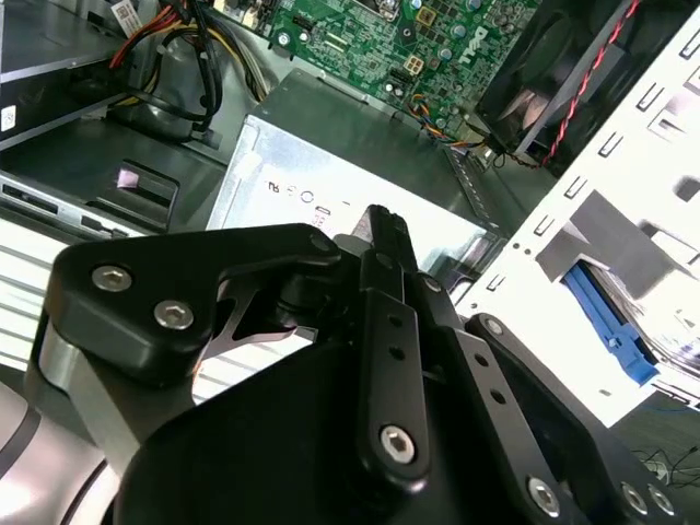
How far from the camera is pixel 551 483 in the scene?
0.068 metres

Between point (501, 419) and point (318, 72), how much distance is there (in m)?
0.303

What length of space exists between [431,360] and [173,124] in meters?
0.321

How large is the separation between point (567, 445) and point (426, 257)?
0.148m

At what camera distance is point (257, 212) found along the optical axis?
0.222 metres

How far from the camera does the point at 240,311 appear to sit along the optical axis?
0.102m

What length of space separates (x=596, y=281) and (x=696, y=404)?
10.5cm

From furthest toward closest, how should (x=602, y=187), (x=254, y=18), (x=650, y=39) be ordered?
(x=602, y=187) → (x=254, y=18) → (x=650, y=39)

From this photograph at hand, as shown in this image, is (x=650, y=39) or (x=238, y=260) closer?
(x=238, y=260)

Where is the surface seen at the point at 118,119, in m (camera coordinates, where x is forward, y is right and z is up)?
(0.337, -0.181, 0.110)

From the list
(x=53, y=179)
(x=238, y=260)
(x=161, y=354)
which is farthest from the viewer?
(x=53, y=179)

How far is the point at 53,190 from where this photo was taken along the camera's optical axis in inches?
8.45

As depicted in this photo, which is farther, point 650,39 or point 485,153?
point 485,153

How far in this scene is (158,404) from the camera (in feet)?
0.232

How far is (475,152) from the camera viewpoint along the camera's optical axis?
1.092 feet

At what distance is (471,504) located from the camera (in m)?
0.068

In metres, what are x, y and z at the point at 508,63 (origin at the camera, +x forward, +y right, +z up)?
(0.257, 0.095, 0.117)

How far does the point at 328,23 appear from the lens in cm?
29.8

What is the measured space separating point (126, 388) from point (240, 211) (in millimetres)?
160

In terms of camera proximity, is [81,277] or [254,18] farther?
[254,18]

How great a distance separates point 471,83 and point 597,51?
150mm

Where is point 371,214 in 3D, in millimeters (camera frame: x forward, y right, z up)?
(153, 8, 16)

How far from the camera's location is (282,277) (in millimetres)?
106
